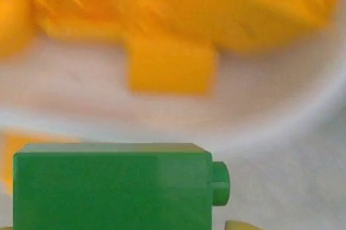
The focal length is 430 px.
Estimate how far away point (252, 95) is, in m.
0.171
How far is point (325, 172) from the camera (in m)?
0.165
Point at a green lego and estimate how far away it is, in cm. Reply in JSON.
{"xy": [111, 229], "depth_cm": 8.2}
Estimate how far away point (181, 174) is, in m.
0.084
